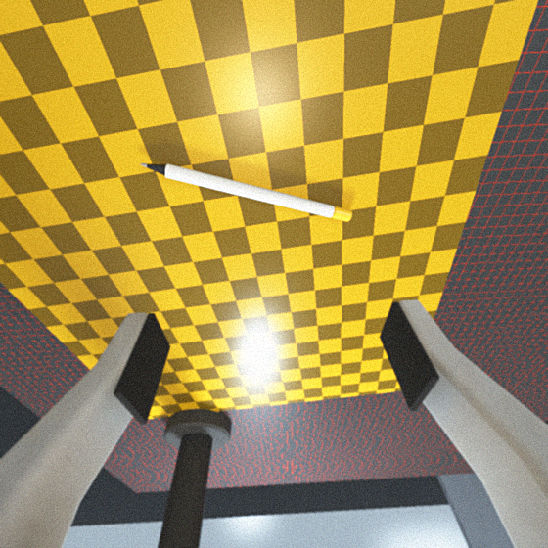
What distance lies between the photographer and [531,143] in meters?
0.162

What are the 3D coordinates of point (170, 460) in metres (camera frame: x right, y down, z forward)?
(-0.181, 0.328, 0.458)

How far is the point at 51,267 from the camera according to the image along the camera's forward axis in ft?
0.664

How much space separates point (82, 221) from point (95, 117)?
0.231 feet

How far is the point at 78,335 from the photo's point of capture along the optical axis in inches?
9.86

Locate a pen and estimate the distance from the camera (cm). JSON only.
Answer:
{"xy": [250, 191], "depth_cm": 16.4}

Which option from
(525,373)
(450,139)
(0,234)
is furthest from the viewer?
(525,373)

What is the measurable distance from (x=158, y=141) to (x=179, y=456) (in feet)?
1.171

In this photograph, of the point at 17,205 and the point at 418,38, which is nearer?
the point at 418,38

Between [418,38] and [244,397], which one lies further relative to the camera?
[244,397]

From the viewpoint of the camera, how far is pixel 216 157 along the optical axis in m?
0.158

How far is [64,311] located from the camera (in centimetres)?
23.1

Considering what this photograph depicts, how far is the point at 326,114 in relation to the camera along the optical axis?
0.147m

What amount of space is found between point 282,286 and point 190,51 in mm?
160

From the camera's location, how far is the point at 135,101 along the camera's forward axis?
14.0 centimetres

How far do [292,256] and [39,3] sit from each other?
7.21 inches

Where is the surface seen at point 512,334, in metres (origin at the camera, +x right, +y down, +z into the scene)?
(0.253, 0.064, 0.277)

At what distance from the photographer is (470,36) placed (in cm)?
12.9
